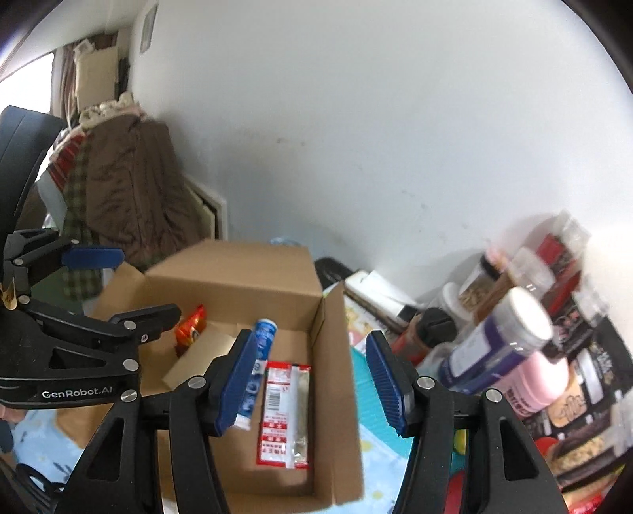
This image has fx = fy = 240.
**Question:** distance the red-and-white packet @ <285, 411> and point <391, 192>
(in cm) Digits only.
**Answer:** 35.9

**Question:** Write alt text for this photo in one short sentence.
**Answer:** A black robot gripper with blue pads reaches toward an open cardboard box beside a pile of jars and bottles.

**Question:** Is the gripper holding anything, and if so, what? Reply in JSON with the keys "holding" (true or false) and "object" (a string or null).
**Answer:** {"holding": false, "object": null}

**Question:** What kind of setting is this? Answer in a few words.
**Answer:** a cluttered room indoors

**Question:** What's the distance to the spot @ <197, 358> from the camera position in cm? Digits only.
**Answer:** 24.6

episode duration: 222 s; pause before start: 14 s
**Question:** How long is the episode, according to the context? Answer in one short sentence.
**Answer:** The episode lasts 222 seconds.

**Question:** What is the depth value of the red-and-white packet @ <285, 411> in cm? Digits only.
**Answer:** 24.7

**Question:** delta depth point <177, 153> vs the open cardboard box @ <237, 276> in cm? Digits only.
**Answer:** 62.1

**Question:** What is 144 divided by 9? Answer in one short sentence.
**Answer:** 144 divided by 9 is 16.

